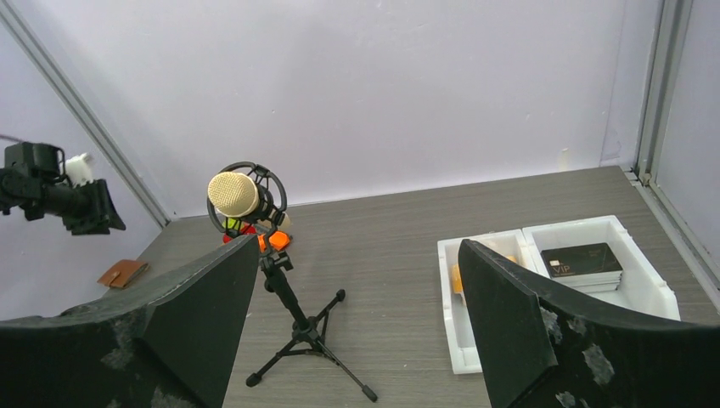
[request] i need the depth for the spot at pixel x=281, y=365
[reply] 54.7 cm
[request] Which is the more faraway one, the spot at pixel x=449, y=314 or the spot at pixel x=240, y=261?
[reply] the spot at pixel x=449, y=314
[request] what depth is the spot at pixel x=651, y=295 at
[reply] 40.9 cm
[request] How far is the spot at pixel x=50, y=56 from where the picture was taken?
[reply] 82.6 cm
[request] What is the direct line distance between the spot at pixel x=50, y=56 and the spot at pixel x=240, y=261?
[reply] 102.5 cm
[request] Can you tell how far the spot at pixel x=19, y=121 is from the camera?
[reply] 77.8 cm
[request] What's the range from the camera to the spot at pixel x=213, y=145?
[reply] 88.7 cm
